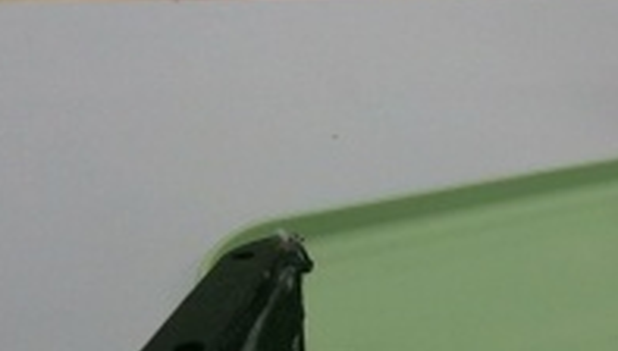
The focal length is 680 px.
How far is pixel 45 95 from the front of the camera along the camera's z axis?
34.1cm

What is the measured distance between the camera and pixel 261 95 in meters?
0.35

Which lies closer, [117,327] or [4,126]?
[117,327]

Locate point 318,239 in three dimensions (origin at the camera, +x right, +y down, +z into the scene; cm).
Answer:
(0.5, 2.5, 26.5)

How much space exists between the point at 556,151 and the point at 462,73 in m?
0.08

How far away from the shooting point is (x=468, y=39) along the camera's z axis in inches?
17.10

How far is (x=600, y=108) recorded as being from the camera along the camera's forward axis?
0.37 meters

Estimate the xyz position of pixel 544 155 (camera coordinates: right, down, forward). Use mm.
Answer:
(117, -11, 328)

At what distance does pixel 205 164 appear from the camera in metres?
0.30

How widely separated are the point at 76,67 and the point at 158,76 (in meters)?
0.04

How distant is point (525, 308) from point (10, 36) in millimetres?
292

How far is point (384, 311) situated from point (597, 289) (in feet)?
0.28

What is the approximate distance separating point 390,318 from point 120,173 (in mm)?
129

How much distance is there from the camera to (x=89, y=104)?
33.7cm

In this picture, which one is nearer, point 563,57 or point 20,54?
point 20,54

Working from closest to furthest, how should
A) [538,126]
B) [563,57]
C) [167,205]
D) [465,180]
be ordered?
[167,205] < [465,180] < [538,126] < [563,57]

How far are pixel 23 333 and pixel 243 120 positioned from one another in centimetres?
14.4

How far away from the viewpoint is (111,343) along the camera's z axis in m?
0.22

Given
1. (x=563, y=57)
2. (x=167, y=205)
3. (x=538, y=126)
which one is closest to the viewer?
(x=167, y=205)

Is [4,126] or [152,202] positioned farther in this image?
[4,126]

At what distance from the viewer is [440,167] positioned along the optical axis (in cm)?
31.3

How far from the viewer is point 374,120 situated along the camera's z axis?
13.54 inches

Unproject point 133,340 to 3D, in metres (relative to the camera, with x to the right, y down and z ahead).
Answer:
(-0.054, 0.053, 0.226)
